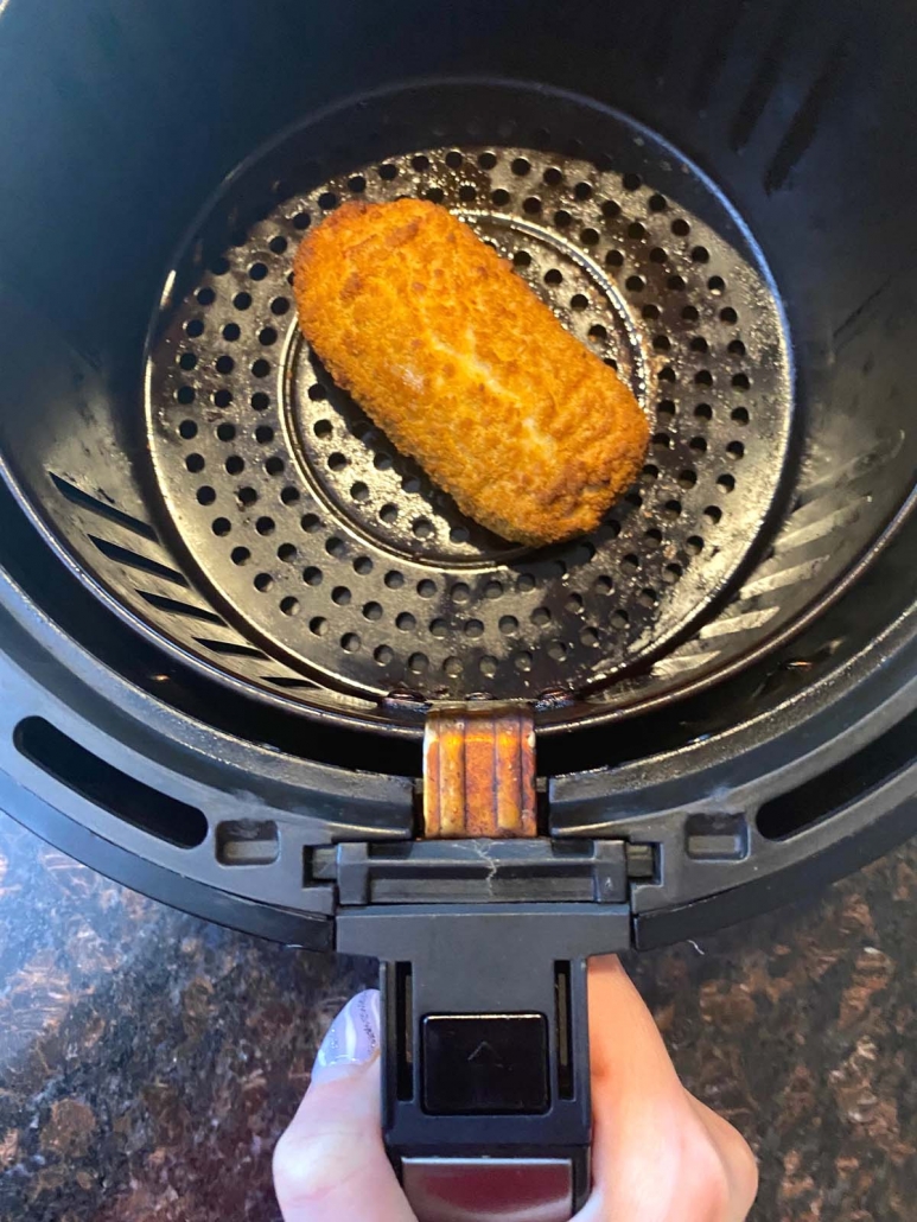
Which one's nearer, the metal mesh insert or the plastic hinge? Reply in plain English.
The closer one is the plastic hinge.
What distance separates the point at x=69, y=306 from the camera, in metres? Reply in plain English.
The point at x=69, y=306 sits about 0.329 meters away.
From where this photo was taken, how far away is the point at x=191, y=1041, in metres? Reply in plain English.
Approximately 0.331 meters.
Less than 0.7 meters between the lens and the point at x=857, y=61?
Yes
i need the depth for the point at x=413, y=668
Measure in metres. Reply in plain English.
Roughly 0.336 meters from the viewpoint.
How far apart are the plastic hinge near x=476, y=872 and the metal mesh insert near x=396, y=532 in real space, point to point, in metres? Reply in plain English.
Around 0.127 meters, point to point.
